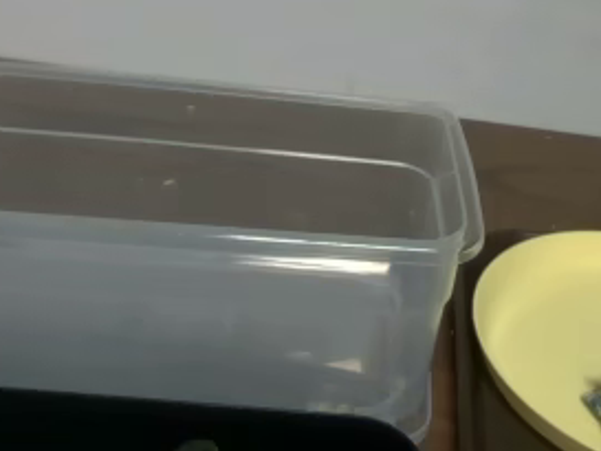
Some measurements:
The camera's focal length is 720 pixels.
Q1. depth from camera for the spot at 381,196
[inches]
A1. 14.7

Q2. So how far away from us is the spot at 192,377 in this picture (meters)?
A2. 0.300

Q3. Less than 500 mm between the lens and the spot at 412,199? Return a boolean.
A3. True

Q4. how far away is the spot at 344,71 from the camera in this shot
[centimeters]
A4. 59.5

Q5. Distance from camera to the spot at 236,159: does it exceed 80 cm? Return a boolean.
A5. False

